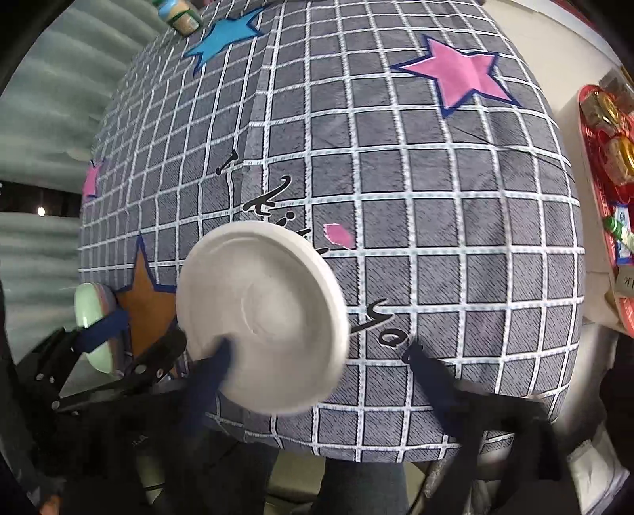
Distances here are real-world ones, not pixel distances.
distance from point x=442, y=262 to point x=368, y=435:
6.0 inches
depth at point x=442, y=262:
6.3 inches
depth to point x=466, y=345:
6.0 inches
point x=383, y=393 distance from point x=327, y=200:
6.2 inches
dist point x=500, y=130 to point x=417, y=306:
6.5 inches
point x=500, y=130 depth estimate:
5.4 inches
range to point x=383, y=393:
6.6 inches
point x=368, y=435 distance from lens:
6.6 inches
